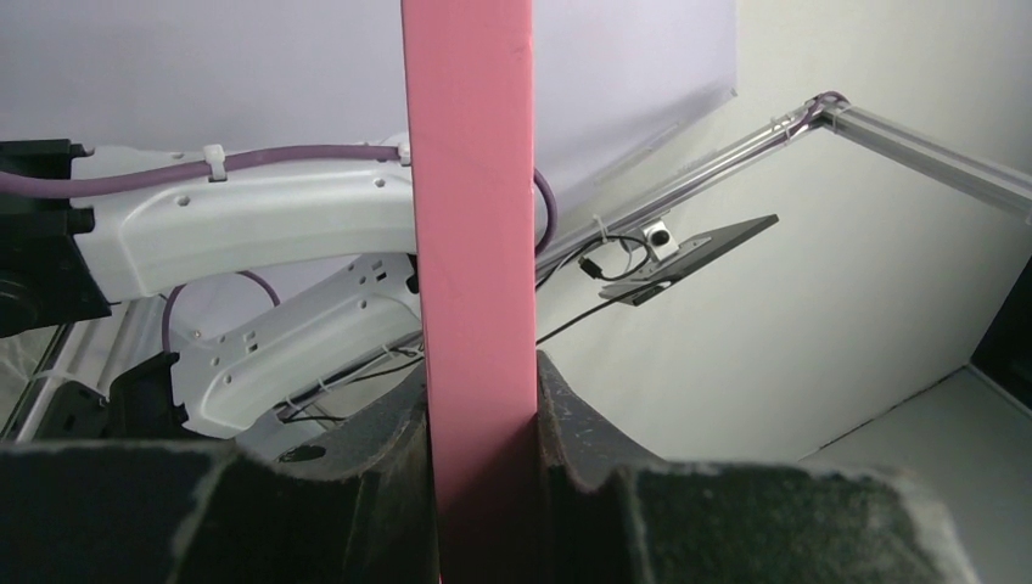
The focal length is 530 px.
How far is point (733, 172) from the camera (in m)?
0.775
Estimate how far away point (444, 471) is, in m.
0.097
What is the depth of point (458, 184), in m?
0.086
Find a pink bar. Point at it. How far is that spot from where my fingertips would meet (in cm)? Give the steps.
Where the fingertips would meet: at (493, 357), depth: about 14.9 cm
Pink bar: at (467, 35), depth: about 7.8 cm
Ahead = object depth - fingertip depth = 7.8 - 14.9 = -7.1 cm
Right of the fingertips: about -0.1 cm
Down from the fingertips: about -5.6 cm
Distance = sqrt(ahead^2 + right^2 + down^2) = sqrt((-7.1)^2 + (-0.1)^2 + (-5.6)^2) = 9.0 cm
